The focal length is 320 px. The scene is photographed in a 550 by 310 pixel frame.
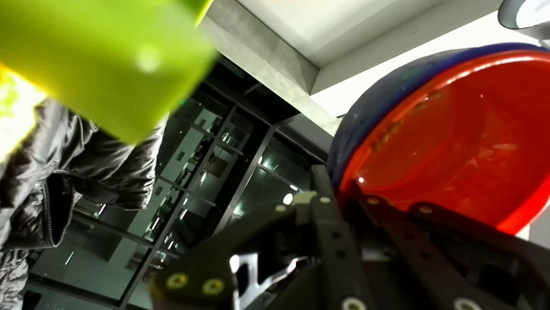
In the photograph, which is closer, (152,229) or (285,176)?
(152,229)

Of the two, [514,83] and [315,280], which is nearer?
[315,280]

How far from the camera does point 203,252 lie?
0.095 m

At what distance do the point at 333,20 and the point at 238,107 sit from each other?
186.8cm

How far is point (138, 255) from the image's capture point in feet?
14.278

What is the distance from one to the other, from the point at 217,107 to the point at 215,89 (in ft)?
1.021

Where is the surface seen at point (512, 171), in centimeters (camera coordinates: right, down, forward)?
(14.1, 1.0, 18.8)

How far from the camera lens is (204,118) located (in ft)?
15.824

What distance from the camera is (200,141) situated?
4748 mm

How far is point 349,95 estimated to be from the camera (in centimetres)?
421.2

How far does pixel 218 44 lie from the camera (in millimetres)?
4320

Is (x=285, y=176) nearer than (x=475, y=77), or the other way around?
(x=475, y=77)

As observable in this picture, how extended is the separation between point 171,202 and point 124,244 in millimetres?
814

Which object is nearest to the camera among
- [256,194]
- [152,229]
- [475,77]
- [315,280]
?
[315,280]

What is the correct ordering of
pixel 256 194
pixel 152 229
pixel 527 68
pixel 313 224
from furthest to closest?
pixel 256 194
pixel 152 229
pixel 527 68
pixel 313 224

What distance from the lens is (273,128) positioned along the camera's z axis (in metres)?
5.079

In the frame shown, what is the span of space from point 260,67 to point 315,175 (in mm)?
4460

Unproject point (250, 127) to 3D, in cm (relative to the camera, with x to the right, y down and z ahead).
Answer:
(-39.7, -43.8, 497.9)

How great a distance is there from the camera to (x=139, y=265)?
433.8cm

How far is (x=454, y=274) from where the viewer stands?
0.079m

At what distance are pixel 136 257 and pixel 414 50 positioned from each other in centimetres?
425.9

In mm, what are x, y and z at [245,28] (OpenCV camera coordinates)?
(-402, -1729, 4319)

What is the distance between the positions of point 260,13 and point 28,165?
14.879ft
